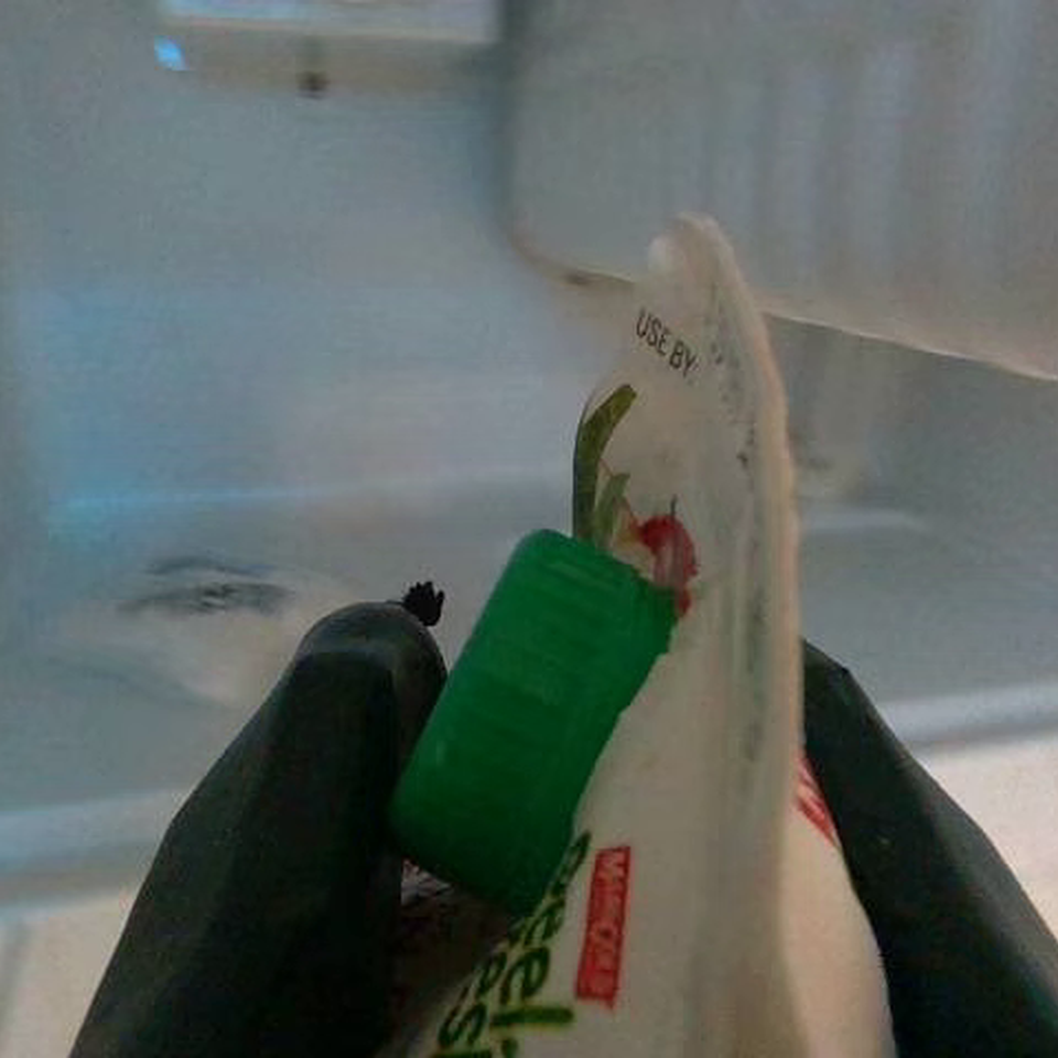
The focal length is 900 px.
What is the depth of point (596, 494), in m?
0.094
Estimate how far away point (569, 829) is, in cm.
6.5
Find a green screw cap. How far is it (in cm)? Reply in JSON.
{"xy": [527, 715], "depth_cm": 6.8}
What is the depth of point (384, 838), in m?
0.066
